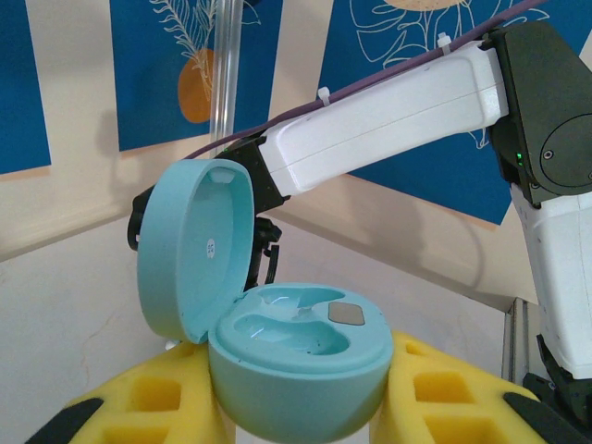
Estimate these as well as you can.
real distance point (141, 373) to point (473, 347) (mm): 584
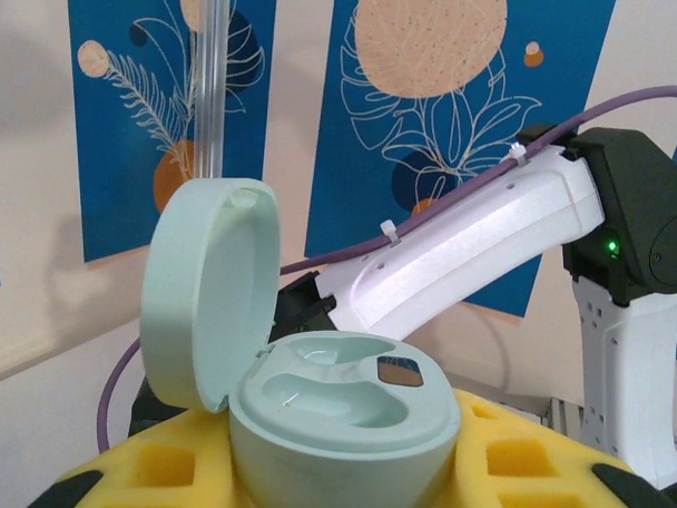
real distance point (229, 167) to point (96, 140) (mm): 270
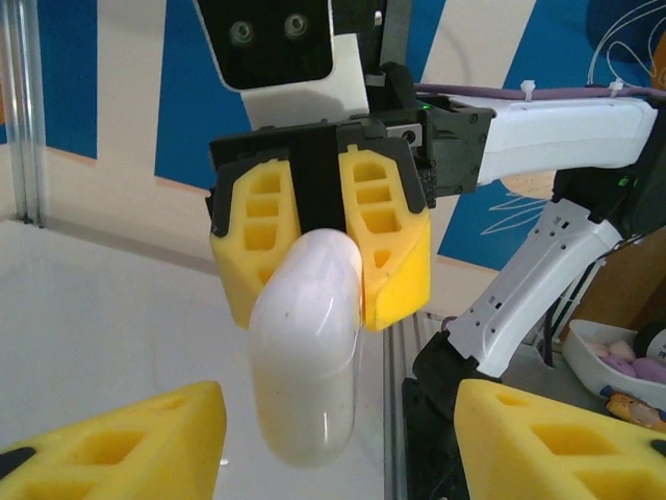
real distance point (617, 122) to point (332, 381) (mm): 362
